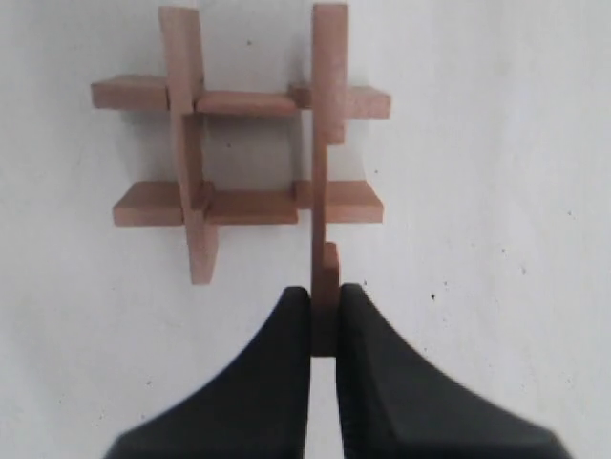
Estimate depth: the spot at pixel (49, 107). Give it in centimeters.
13.7
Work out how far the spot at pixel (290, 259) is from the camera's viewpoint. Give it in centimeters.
16.4
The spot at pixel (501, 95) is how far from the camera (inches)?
5.9
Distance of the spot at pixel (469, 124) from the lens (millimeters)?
153
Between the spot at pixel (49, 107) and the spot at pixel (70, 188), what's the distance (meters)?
0.025
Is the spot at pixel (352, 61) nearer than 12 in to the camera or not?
yes
